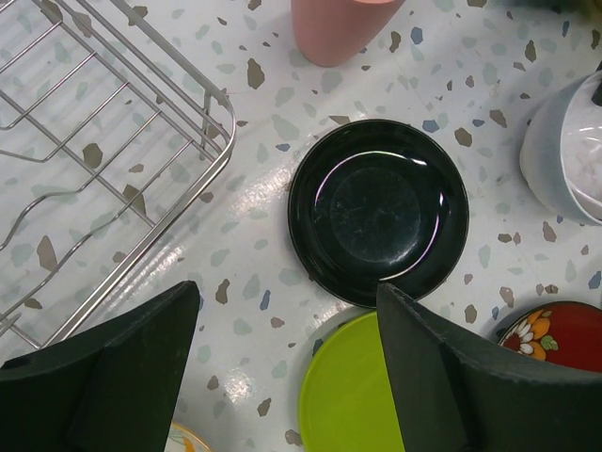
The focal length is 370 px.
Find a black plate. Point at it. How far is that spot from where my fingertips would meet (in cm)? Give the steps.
Where the fingertips would meet: at (286, 289), depth ≈ 14.8 cm
Black plate: at (379, 202), depth ≈ 30.7 cm
Forward = object depth - fingertip depth = 30.7 - 14.8 = 15.9 cm
Right of the fingertips ≈ 6.9 cm
Down from the fingertips ≈ -4.6 cm
Distance = √(forward² + right² + down²) = √(15.9² + 6.9² + (-4.6)²) = 17.9 cm
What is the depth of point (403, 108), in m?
0.318
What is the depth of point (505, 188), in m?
0.331
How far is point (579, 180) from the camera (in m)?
0.312
